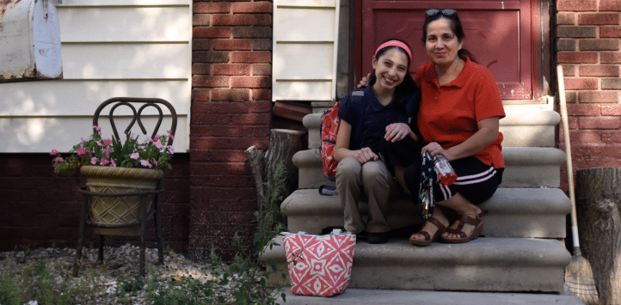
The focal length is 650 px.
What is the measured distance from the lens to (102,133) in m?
4.72

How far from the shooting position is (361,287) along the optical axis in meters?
3.37

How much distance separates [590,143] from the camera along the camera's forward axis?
4.44m

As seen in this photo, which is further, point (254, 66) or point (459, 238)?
point (254, 66)

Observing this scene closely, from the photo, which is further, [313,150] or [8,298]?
[313,150]

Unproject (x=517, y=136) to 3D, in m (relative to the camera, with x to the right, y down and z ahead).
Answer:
(1.32, -0.10, 4.28)

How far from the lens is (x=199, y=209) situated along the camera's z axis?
15.1 feet

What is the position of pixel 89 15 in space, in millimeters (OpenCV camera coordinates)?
(-1595, -989, 4681)

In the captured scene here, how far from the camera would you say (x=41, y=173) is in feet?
15.6

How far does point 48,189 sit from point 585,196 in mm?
3712

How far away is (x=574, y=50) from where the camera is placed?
177 inches

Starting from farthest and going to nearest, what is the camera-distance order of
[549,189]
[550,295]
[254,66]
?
[254,66]
[549,189]
[550,295]

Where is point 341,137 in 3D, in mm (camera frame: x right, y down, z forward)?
(158, -76, 3444)

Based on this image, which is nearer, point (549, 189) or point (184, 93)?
point (549, 189)

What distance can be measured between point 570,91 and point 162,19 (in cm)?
286

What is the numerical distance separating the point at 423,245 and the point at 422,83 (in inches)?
33.9

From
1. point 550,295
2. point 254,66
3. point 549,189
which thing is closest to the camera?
point 550,295

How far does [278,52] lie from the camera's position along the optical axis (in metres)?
4.66

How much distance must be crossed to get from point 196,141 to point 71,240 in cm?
123

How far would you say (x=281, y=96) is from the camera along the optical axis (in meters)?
4.65

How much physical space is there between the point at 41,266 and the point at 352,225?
5.75 feet

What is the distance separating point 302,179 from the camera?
4.15 metres

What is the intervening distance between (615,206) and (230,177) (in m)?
2.47
